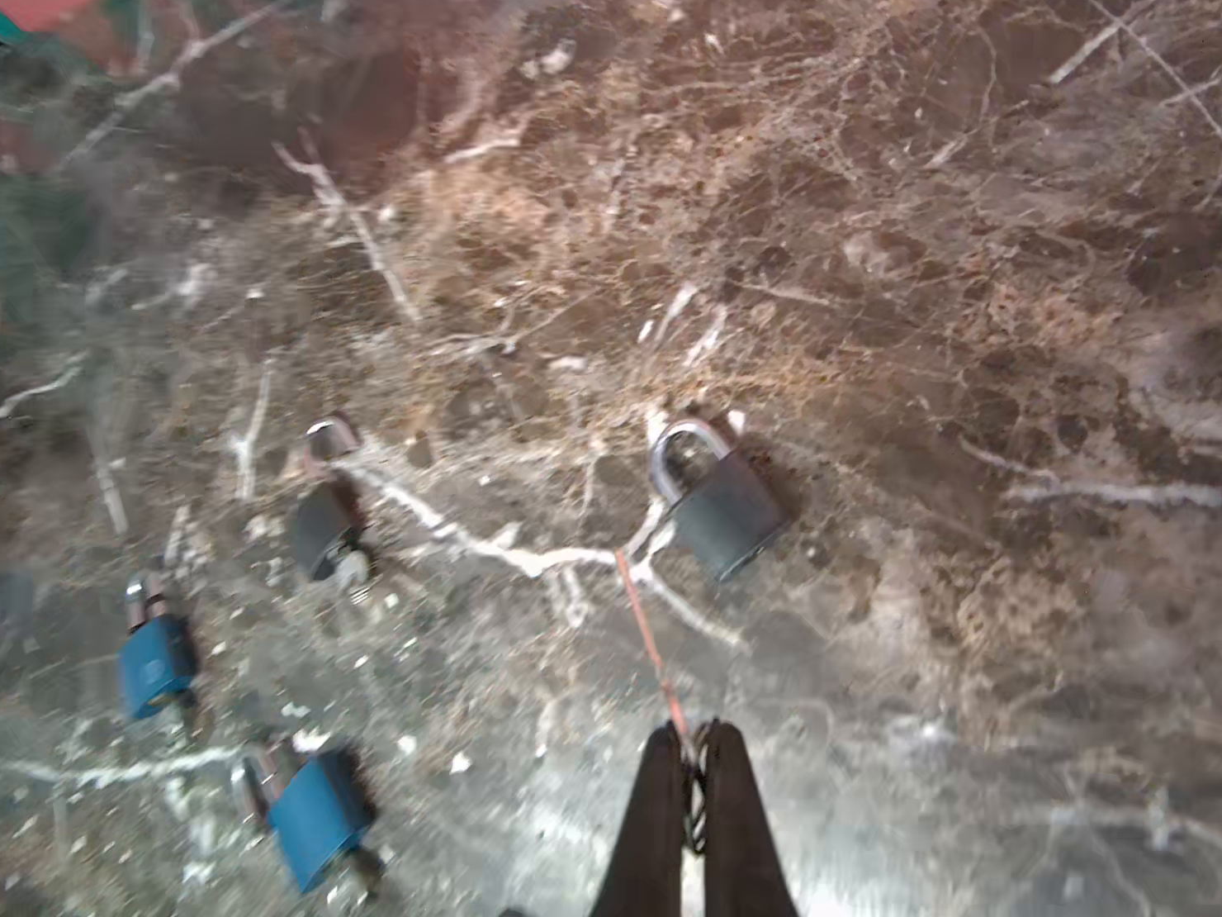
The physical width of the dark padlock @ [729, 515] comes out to 3.0 cm.
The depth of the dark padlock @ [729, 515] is 17.5 cm.
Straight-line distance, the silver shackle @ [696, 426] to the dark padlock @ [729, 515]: 3.1 cm.
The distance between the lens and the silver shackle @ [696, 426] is 18.8 cm.
